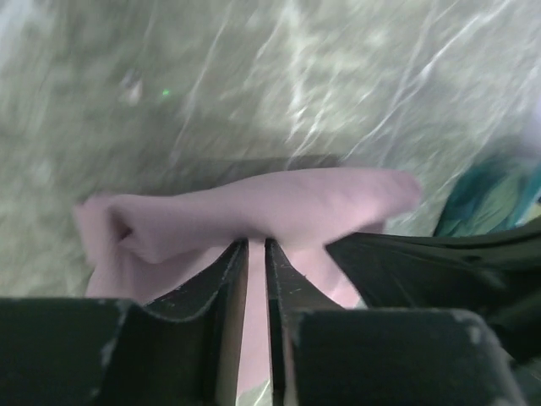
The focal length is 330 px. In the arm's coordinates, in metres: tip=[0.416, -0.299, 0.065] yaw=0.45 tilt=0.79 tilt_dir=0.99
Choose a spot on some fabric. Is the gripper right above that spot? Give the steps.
Fabric: pixel (256, 243)
Where the gripper would land: (229, 224)
Gap right in the picture ≈ 0.016 m
Gap up in the picture ≈ -0.018 m
Picture right, in the arm's axes = (cos(yaw), sin(yaw)) = (cos(0.45), sin(0.45)) = (0.900, 0.435)
Picture up, in the arm's axes = (-sin(yaw), cos(yaw)) = (-0.435, 0.900)
Move = gap right · picture right + gap up · picture up = 0.016 · (0.900, 0.435) + (-0.018) · (-0.435, 0.900) = (0.022, -0.009) m
Target = tip + move = (0.416, -0.299) + (0.022, -0.009) = (0.438, -0.308) m
Length of the move = √(0.022² + (-0.009)²) = 0.024 m
Lined up (within 0.02 m)? 0.024 ≥ 0.02, so no
